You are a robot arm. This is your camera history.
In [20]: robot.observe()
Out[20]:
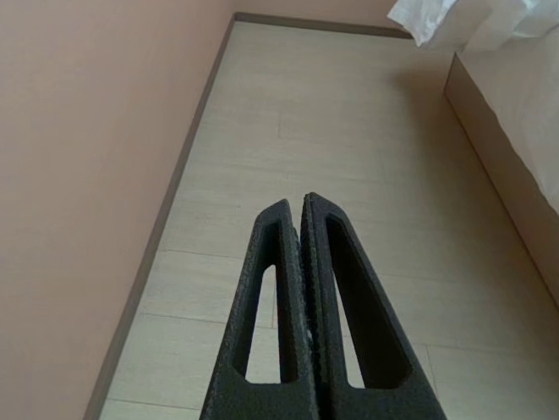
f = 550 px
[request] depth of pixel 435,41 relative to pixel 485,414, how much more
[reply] 0.38 m farther.
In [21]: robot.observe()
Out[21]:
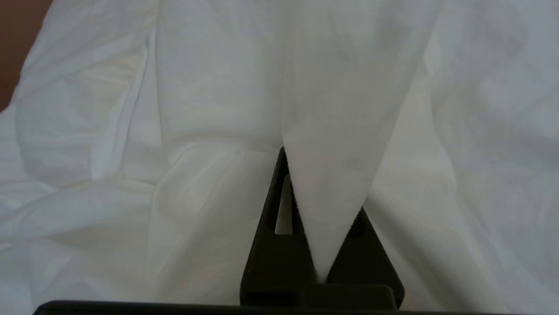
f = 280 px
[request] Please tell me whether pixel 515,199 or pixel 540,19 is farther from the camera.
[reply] Pixel 540,19, it's more distant.
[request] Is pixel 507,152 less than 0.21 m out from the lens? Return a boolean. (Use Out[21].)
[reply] true
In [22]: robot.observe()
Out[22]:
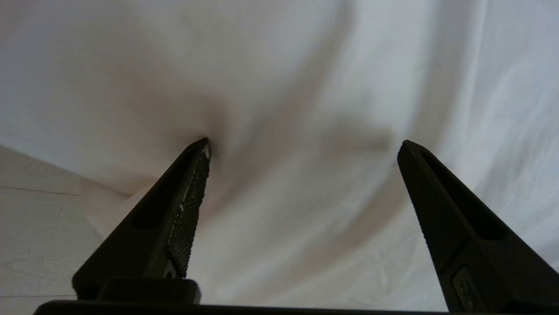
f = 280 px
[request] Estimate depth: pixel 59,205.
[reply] Around 0.53 m.
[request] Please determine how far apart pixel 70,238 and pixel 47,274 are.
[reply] approx 0.07 m
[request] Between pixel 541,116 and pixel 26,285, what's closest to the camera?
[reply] Pixel 541,116 is nearer the lens.
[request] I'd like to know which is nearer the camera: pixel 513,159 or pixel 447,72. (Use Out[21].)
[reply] The closer one is pixel 513,159.
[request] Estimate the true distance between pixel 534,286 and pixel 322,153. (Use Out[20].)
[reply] It's about 0.67 m.
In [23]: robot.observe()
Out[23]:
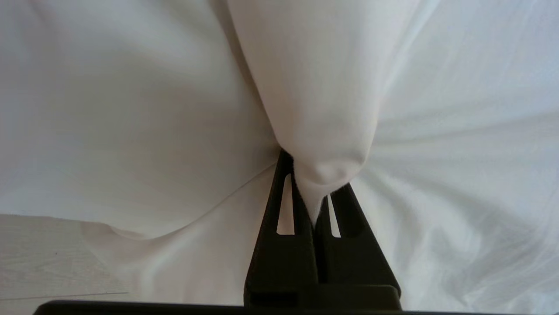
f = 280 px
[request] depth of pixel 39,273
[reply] It's roughly 0.52 m from the lens.
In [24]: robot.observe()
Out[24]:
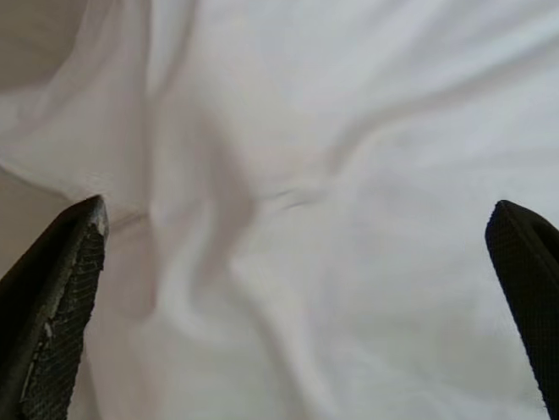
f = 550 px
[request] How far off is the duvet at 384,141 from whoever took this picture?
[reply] 0.27 m from the camera.
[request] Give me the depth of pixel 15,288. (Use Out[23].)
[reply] Maybe 0.51 m.
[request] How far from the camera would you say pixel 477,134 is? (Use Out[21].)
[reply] 0.14 m from the camera.
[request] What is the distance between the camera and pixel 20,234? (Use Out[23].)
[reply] It's about 0.51 m away.
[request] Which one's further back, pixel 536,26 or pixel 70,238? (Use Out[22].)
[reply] Pixel 70,238 is further away.
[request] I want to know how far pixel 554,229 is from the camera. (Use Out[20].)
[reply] It's about 1.19 m away.
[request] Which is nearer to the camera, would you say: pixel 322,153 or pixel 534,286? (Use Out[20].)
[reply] It looks like pixel 534,286 is nearer.
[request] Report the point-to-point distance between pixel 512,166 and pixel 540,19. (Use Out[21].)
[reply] Around 0.09 m, point to point.
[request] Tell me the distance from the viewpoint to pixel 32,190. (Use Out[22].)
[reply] About 0.51 m from the camera.
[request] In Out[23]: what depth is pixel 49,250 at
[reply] About 0.52 m.
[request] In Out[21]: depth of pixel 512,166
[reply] I'd estimate 0.13 m.
